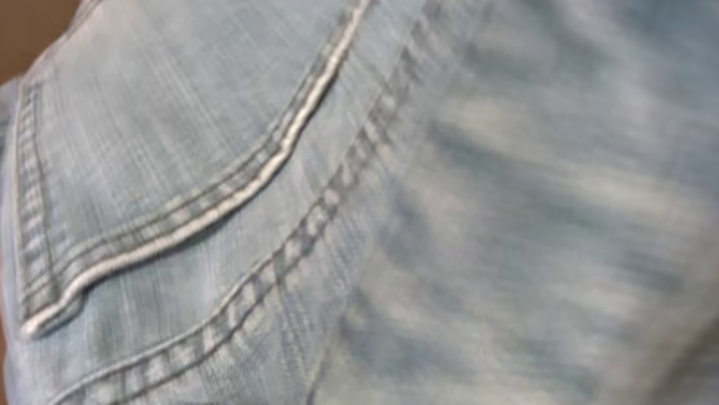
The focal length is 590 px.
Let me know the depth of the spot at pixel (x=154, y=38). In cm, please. 17.3
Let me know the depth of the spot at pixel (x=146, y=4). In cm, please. 18.4
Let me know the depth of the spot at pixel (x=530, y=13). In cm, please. 14.9
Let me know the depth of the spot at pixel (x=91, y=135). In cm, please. 15.8
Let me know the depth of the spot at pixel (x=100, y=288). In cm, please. 12.7
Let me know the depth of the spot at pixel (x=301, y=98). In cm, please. 14.8
